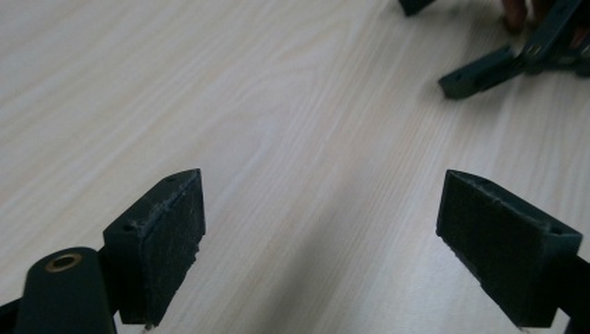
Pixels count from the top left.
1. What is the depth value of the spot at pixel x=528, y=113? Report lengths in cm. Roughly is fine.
20 centimetres.
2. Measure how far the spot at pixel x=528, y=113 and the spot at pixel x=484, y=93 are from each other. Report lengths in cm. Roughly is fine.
3 centimetres.
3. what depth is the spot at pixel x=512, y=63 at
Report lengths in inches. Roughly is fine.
7 inches.
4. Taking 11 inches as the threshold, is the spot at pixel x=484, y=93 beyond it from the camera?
No.
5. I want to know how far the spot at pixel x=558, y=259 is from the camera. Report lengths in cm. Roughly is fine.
6 centimetres.
